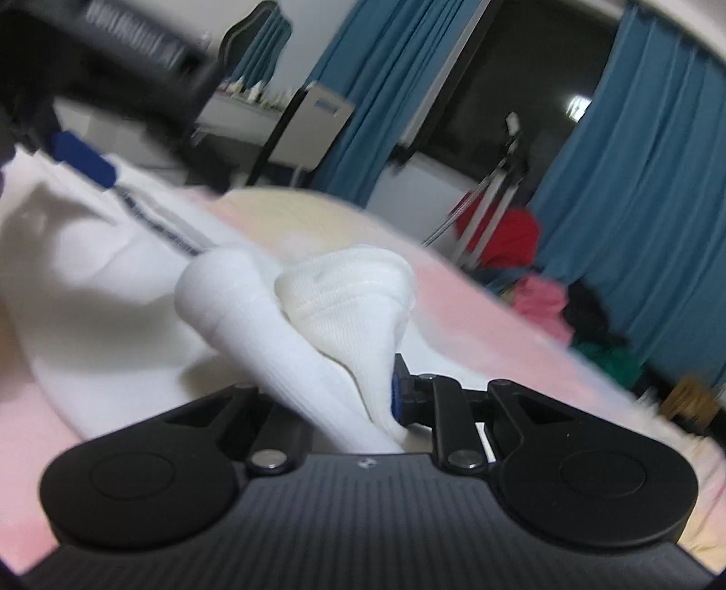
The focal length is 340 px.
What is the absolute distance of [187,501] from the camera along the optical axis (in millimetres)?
43

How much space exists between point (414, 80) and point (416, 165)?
0.517m

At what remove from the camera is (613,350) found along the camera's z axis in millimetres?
1091

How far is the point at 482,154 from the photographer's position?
1751mm

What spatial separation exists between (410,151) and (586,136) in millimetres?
993

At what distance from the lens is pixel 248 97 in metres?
1.537

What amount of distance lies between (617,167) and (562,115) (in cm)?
44.3

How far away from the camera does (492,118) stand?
5.575 feet

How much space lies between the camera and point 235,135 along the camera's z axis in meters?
1.283

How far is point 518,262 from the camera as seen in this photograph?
4.305 feet

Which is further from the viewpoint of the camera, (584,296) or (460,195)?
(460,195)

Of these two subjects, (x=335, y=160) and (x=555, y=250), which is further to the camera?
(x=335, y=160)

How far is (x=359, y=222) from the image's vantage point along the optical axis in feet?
2.100

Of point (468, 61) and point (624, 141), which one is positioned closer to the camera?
point (624, 141)

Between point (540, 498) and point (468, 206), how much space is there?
133.3 centimetres

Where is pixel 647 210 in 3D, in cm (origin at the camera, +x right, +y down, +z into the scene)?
(142.6, -39.5, 127.3)

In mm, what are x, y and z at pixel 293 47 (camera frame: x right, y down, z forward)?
(-474, -1468, 1646)
